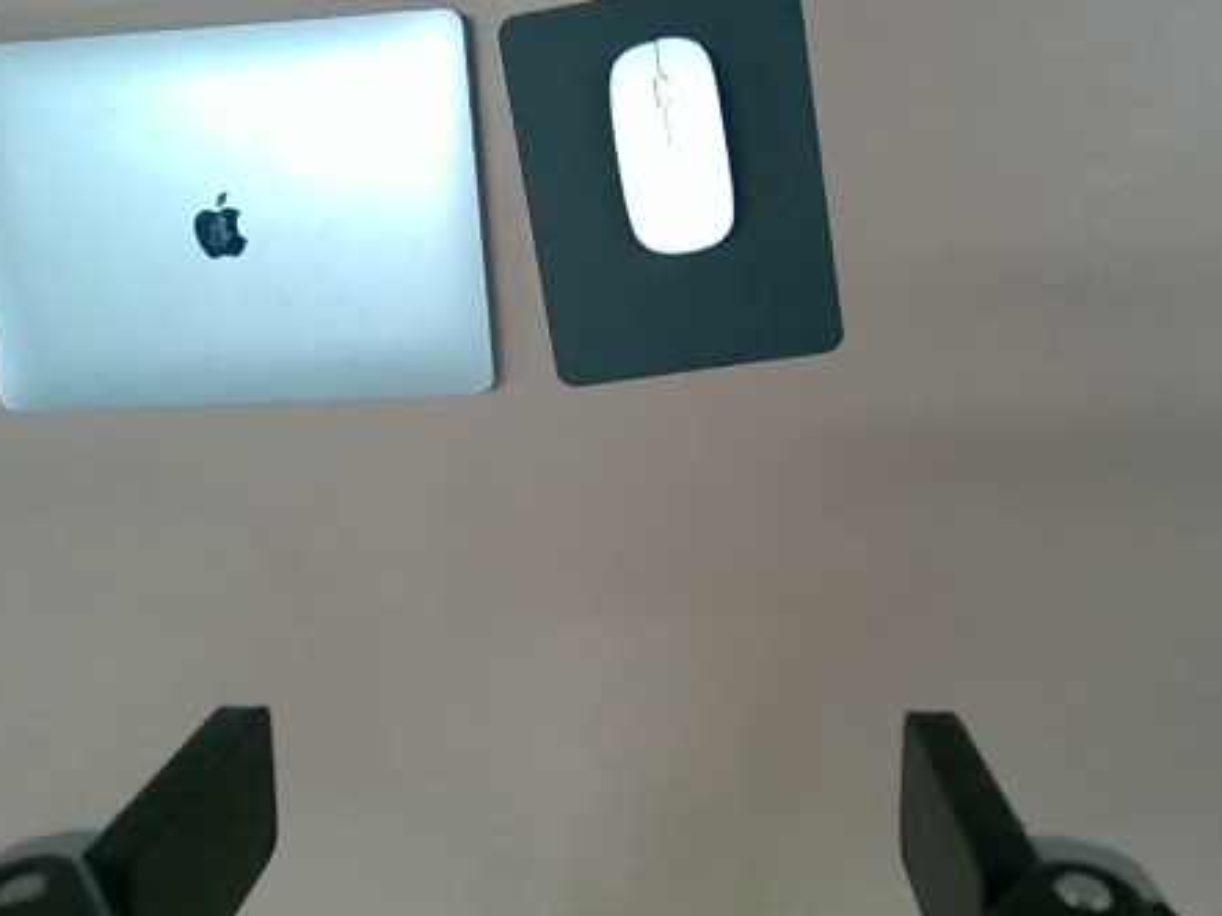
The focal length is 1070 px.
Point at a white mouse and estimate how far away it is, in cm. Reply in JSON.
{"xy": [674, 155], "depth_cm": 57.4}
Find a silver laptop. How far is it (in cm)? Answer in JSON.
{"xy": [219, 213], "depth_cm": 60.5}
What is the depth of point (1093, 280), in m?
0.584
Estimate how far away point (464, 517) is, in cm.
63.5
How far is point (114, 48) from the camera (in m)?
0.593
